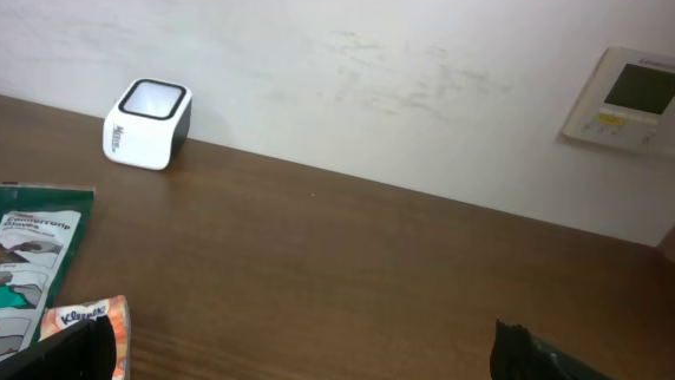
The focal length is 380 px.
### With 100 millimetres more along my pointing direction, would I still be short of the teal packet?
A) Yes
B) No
A)

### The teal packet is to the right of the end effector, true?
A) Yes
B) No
B)

